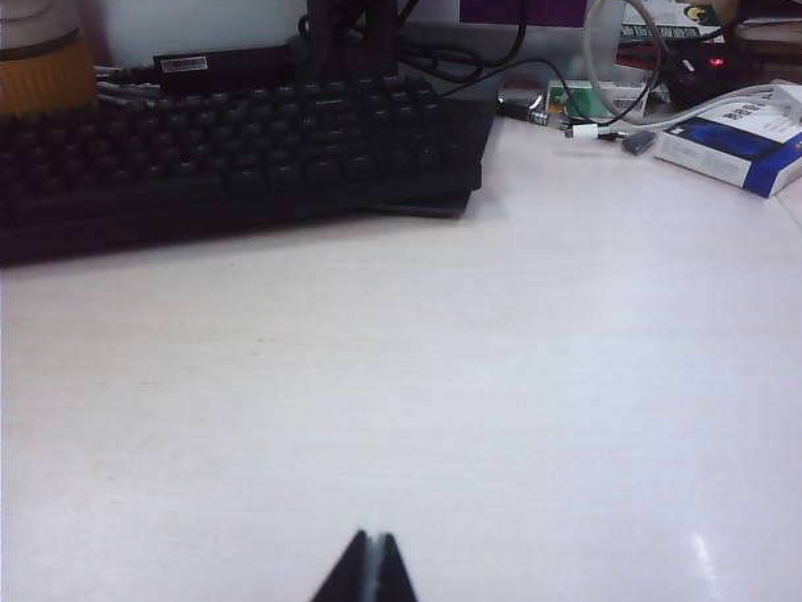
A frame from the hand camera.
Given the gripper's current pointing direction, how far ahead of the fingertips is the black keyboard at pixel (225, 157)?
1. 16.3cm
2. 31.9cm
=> 2.
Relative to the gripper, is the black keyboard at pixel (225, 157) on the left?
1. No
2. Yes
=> 2.
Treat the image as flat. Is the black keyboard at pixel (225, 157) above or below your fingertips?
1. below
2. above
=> 2.
